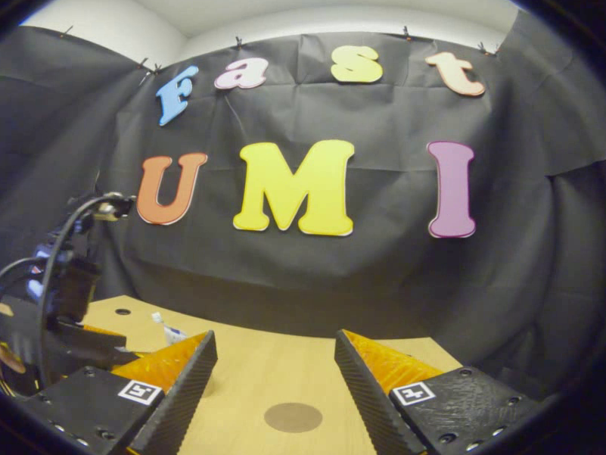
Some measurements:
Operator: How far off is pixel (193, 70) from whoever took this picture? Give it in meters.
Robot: 0.884
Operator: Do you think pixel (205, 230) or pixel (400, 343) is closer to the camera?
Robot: pixel (400, 343)
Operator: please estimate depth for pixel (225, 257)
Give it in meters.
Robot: 0.728
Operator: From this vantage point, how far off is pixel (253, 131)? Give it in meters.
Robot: 0.766
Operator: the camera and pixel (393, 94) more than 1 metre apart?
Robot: No
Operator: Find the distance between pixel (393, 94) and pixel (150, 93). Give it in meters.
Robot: 1.185
